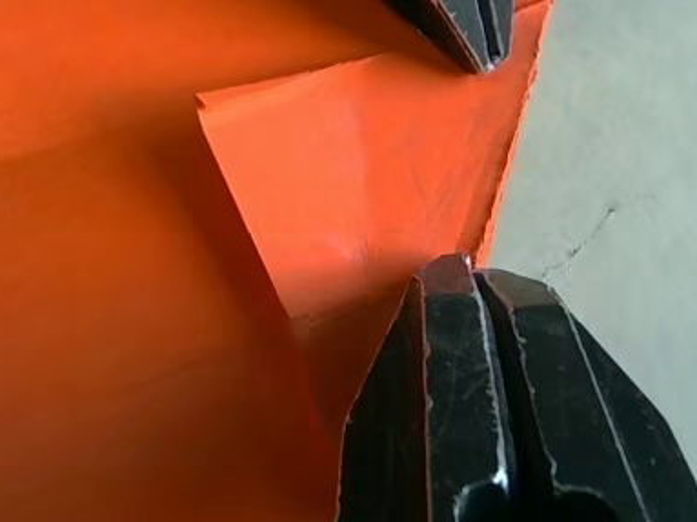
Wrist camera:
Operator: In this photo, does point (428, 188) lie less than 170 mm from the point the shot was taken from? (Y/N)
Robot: Y
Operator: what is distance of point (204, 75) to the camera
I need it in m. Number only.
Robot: 0.113
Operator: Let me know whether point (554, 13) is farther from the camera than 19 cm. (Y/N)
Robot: N
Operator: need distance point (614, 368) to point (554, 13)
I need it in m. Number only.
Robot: 0.076
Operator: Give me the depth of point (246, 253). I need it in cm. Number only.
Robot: 10.4
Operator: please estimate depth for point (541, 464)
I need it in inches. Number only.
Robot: 2.4
